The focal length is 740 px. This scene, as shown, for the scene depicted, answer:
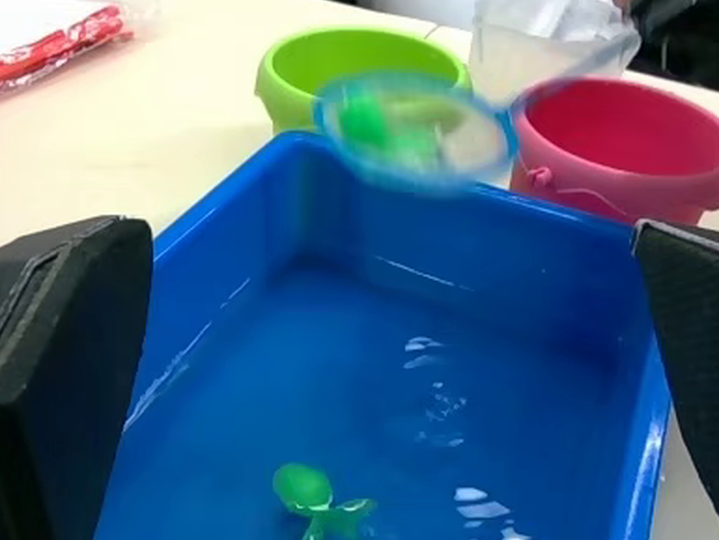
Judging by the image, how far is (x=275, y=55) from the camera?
373mm

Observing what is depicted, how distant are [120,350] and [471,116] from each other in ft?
0.939

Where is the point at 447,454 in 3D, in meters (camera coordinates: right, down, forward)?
(0.032, 0.069, 0.271)

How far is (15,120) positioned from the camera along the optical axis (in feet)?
1.665

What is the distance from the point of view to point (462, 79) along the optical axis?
0.359 meters

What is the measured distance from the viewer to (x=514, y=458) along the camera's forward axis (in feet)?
0.890

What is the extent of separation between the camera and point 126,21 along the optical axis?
0.628 meters

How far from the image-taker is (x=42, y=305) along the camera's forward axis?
6.4 centimetres

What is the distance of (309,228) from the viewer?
0.348m

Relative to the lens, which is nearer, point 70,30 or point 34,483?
point 34,483

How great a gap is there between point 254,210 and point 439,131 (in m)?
0.095

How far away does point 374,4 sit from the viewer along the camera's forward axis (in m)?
0.929

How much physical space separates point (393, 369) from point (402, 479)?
59 millimetres

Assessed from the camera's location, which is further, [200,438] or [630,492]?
[200,438]

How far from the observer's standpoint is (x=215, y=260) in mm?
299

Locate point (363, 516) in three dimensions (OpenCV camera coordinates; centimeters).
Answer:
(0.1, 8.4, 24.6)

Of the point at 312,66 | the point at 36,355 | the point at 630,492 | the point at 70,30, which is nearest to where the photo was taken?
the point at 36,355

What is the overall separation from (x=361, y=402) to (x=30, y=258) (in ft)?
0.753

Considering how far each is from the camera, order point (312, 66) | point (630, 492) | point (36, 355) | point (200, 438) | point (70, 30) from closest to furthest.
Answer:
point (36, 355) < point (630, 492) < point (200, 438) < point (312, 66) < point (70, 30)

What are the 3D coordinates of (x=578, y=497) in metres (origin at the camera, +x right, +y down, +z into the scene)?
(0.078, 0.082, 0.258)

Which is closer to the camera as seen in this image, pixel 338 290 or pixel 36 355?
pixel 36 355

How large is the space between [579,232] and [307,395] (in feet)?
0.425

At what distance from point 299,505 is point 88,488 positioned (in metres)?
0.181
